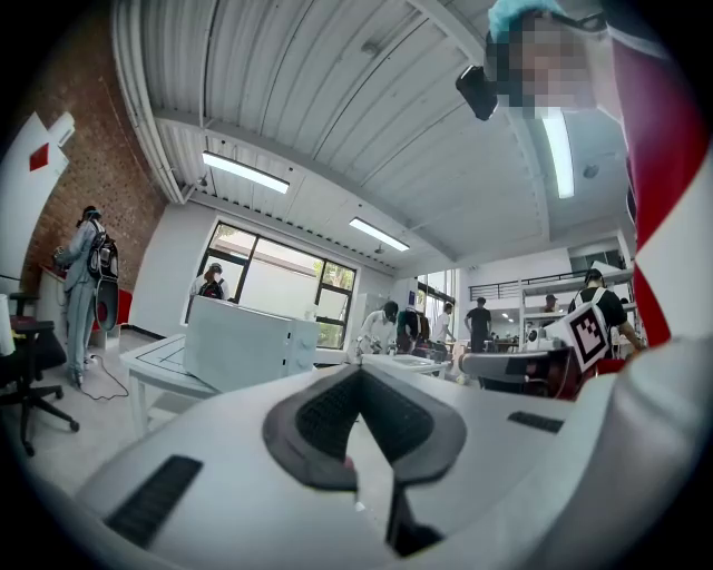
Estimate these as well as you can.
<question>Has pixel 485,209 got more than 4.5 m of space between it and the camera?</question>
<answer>No</answer>
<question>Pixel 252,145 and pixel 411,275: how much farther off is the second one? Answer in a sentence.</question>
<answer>The additional distance from the camera to pixel 411,275, beyond pixel 252,145, is 2.98 m.</answer>
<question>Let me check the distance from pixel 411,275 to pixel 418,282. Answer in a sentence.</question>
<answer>The vector from pixel 411,275 to pixel 418,282 has a length of 1.19 m.</answer>
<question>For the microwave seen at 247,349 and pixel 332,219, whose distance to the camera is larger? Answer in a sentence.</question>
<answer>In this photo, of the microwave seen at 247,349 and pixel 332,219, the more distant one is pixel 332,219.</answer>
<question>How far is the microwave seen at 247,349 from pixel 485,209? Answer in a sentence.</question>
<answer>A string stretched from the microwave seen at 247,349 to pixel 485,209 would measure 2.98 m.</answer>
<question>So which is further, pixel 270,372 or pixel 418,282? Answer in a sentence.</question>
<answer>Given pixel 270,372 and pixel 418,282, the farther one from the lens is pixel 418,282.</answer>
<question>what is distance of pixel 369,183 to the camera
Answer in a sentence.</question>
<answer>The depth at pixel 369,183 is 1.98 m.</answer>
